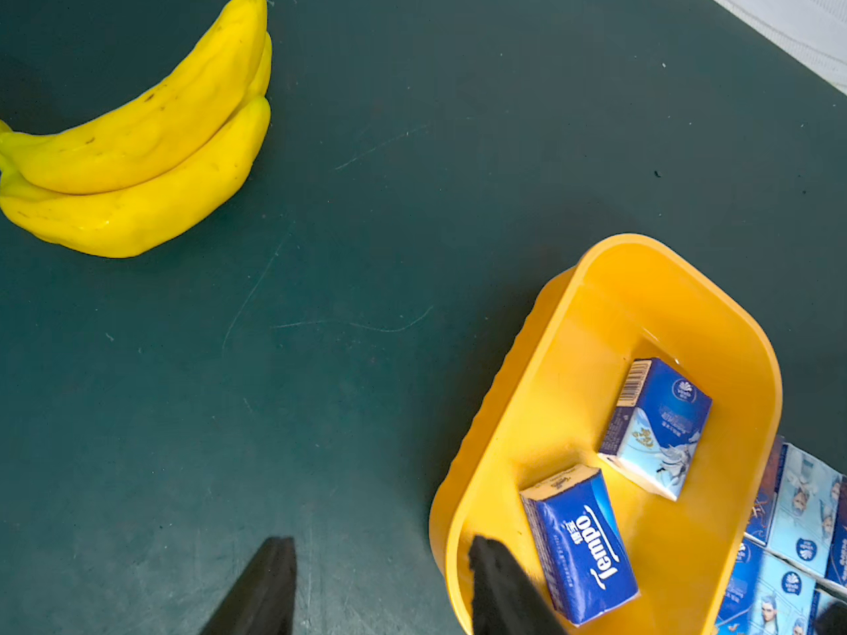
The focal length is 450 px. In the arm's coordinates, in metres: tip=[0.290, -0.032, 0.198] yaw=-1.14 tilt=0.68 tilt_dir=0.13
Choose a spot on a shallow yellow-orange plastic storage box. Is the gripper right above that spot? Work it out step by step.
Shallow yellow-orange plastic storage box: at (632, 302)
Spot straight below the gripper: (315, 460)
Offset right in the picture ~ 0.227 m
Offset up in the picture ~ 0.098 m
Picture right, in the arm's axes = (cos(yaw), sin(yaw)) = (cos(-1.14), sin(-1.14)) = (0.418, -0.909)
Picture up, in the arm's axes = (-sin(yaw), cos(yaw)) = (0.909, 0.418)
Move = offset right * picture right + offset up * picture up = 0.227 * (0.418, -0.909) + 0.098 * (0.909, 0.418) = (0.184, -0.165) m
New position = tip + move = (0.290, -0.032) + (0.184, -0.165) = (0.474, -0.197) m
Distance to move = sqrt(0.184**2 + (-0.165)**2) = 0.247 m
Lined up (within 0.02 m)? 0.247 >= 0.02, so no
